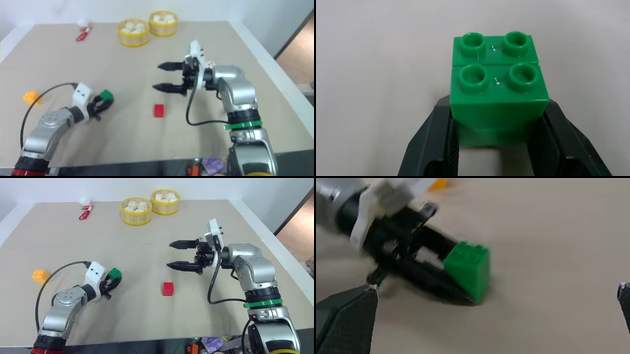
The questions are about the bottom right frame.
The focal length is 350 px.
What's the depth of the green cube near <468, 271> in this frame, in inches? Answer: 11.7 inches
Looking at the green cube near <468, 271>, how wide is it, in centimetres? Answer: 4.6 centimetres
